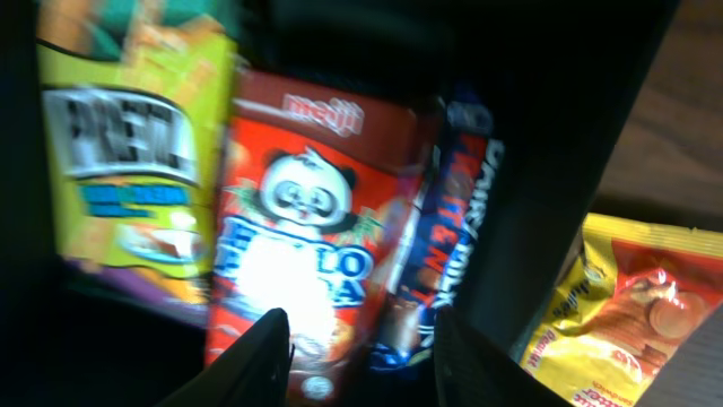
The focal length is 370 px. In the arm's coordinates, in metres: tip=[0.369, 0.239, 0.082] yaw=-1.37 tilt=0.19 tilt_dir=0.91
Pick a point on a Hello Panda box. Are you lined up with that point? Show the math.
Hello Panda box: at (299, 237)
Spot straight below the gripper: (372, 264)
Error right in the image ≈ -0.026 m
Error up in the image ≈ 0.010 m
Image right, in the arm's axes = (cos(yaw), sin(yaw)) = (cos(-1.37), sin(-1.37)) = (0.199, -0.980)
Image up, in the arm's axes = (-sin(yaw), cos(yaw)) = (0.980, 0.199)
Move = error right × image right + error up × image up = -0.026 × (0.199, -0.980) + 0.010 × (0.980, 0.199) = (0.005, 0.027) m
Goal = tip + move = (0.369, 0.239) + (0.005, 0.027) = (0.374, 0.266) m
Distance to move = √(0.005² + 0.027²) = 0.027 m
Lined up (within 0.02 m)? 0.027 ≥ 0.02, so no
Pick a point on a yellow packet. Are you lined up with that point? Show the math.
Yellow packet: at (633, 317)
Spot straight below the gripper: (372, 264)
Error right in the image ≈ 0.108 m
Error up in the image ≈ -0.028 m
Image right, in the arm's axes = (cos(yaw), sin(yaw)) = (cos(-1.37), sin(-1.37)) = (0.199, -0.980)
Image up, in the arm's axes = (-sin(yaw), cos(yaw)) = (0.980, 0.199)
Move = error right × image right + error up × image up = 0.108 × (0.199, -0.980) + (-0.028) × (0.980, 0.199) = (-0.006, -0.111) m
Goal = tip + move = (0.369, 0.239) + (-0.006, -0.111) = (0.363, 0.128) m
Distance to move = √((-0.006)² + (-0.111)²) = 0.111 m
Lined up (within 0.02 m)? 0.111 ≥ 0.02, so no
